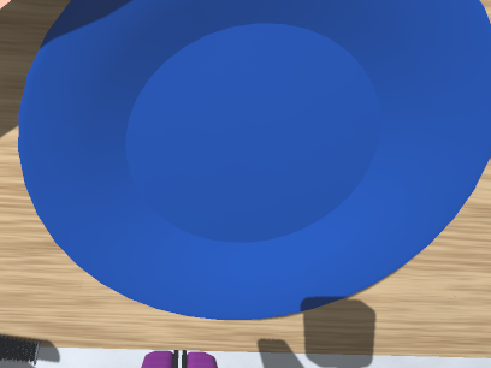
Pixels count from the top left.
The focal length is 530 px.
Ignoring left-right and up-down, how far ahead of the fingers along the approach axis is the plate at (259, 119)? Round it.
0.13 metres.
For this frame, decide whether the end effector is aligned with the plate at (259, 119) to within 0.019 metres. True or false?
False.
